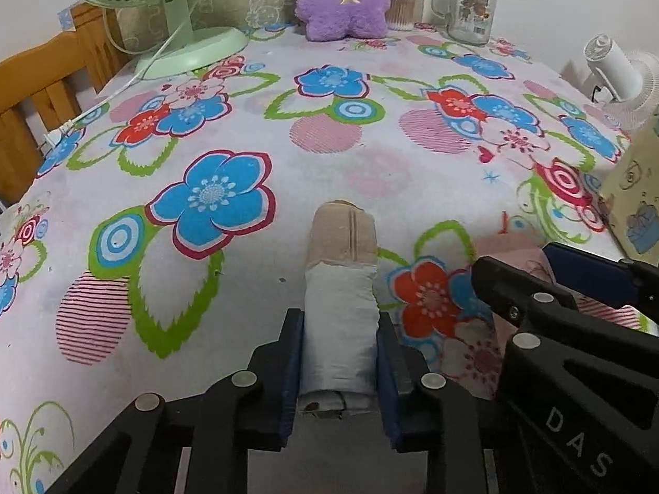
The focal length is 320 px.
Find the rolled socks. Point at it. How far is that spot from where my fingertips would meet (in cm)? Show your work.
Where the fingertips would meet: pixel (334, 319), depth ≈ 13.1 cm
Rolled socks: pixel (342, 294), depth ≈ 11.6 cm
Forward = object depth − fingertip depth = 11.6 − 13.1 = -1.5 cm
Right of the fingertips ≈ 0.3 cm
Down from the fingertips ≈ -1.4 cm
Straight-line distance = √(forward² + right² + down²) = √((-1.5)² + 0.3² + (-1.4)²) = 2.1 cm
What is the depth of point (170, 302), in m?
0.142
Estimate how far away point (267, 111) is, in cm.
25.4
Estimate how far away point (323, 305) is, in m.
0.112
